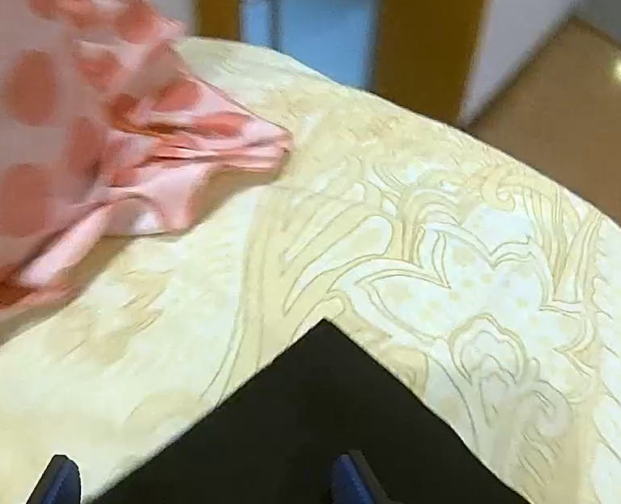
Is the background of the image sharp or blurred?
It is somewhat blurred.
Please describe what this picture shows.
A pink fabric item with darker spots and a flat black item lie on a cream and yellow floral-patterned cloth surface, with two gripper tips visible at the bottom edge.
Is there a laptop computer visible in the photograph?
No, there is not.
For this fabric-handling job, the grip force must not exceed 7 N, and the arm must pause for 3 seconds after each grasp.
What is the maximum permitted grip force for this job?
The maximum permitted grip force is 7 N.
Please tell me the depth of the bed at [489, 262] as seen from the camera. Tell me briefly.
Estimated at 20.1 centimetres.
